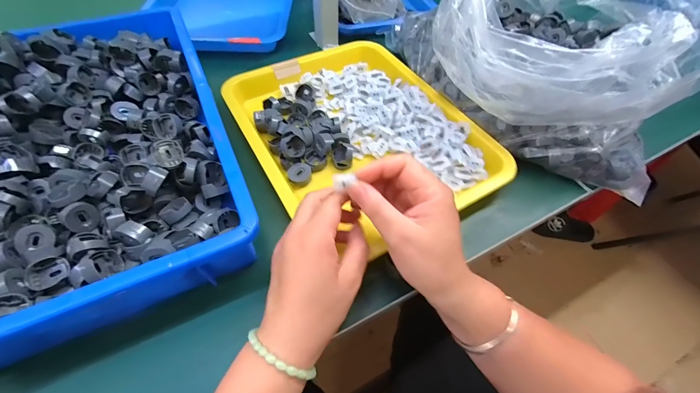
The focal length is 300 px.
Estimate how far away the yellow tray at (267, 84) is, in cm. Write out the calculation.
Endpoints: (268, 65), (377, 257)
Real size: about 29.3 cm
Apparent size = sqrt((377 - 268)^2 + (257 - 65)^2) = 221 px
Distance = focal length * real size / apparent size = 300 * 29.3 / 221 = 39.8 cm
